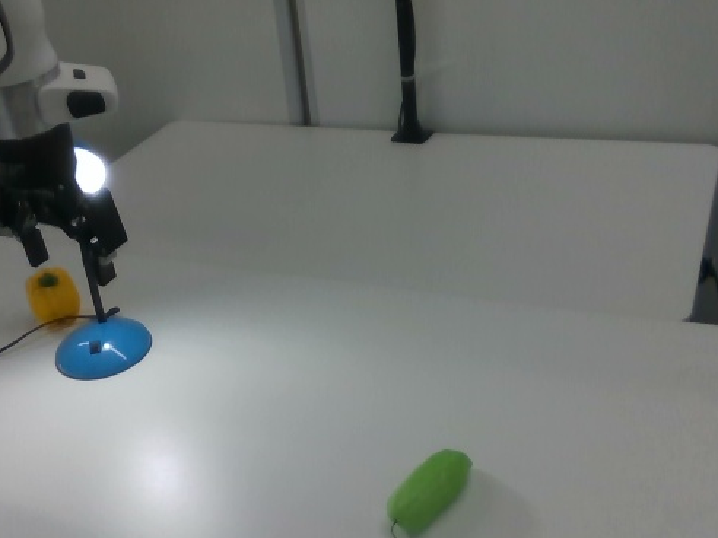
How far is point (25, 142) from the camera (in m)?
0.792
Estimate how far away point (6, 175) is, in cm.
80.6
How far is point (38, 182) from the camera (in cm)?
80.6
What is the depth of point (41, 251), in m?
0.924
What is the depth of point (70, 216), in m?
0.842
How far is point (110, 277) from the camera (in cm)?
87.6
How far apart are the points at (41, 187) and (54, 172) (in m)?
0.018
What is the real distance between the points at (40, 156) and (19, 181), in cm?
3.2
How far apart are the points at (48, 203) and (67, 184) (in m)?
0.030
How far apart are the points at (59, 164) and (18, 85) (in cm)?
8.5
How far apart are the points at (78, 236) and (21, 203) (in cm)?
6.6
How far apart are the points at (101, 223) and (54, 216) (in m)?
0.050
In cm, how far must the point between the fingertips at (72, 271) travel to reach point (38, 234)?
5.4
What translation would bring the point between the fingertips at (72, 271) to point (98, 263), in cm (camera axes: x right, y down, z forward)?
3.7, -0.6, -4.3
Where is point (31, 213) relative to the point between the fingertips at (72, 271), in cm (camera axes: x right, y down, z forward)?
-2.9, -5.5, -4.2
